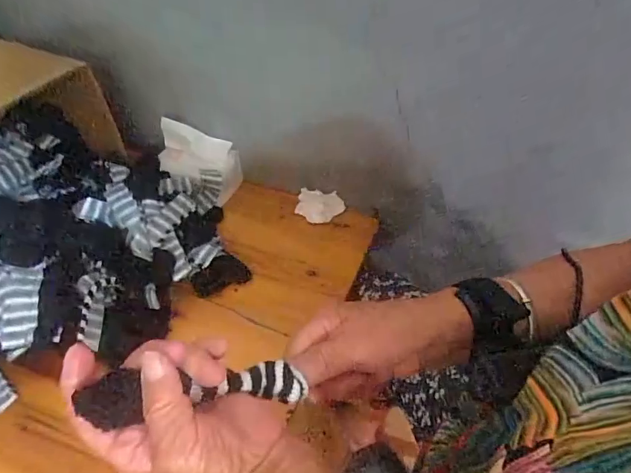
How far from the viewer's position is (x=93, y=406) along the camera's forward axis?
23.7 cm

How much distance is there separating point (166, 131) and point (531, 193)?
57.5 cm

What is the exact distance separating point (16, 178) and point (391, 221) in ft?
1.828

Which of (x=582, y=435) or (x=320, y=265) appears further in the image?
(x=320, y=265)

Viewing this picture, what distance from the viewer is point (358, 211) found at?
73.6 centimetres

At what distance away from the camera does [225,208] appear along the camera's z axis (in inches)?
29.60

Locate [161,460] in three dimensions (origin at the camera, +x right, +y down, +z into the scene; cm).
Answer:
(-7.8, 11.4, 22.0)

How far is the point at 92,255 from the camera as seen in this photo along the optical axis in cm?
57.2

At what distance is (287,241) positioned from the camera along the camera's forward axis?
708 millimetres

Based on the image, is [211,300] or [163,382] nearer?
[163,382]

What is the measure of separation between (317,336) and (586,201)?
0.477 m

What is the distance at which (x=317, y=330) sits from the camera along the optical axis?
12.43 inches

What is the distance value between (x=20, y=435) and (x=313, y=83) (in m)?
0.557

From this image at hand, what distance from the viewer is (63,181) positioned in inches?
24.50

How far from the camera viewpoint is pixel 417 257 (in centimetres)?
72.0

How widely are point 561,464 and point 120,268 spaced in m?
0.535

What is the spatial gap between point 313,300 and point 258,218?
191mm

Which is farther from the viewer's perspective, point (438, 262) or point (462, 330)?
point (438, 262)

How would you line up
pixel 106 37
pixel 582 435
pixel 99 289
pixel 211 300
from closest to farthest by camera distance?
1. pixel 582 435
2. pixel 99 289
3. pixel 211 300
4. pixel 106 37

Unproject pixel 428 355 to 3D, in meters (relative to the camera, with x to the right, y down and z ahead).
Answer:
(0.082, 0.086, 0.312)

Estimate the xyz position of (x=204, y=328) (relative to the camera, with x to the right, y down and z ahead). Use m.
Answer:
(-0.156, 0.129, 0.609)

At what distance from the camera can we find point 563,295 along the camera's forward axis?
337 mm

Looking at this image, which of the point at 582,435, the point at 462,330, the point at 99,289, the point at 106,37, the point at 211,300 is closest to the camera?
the point at 582,435
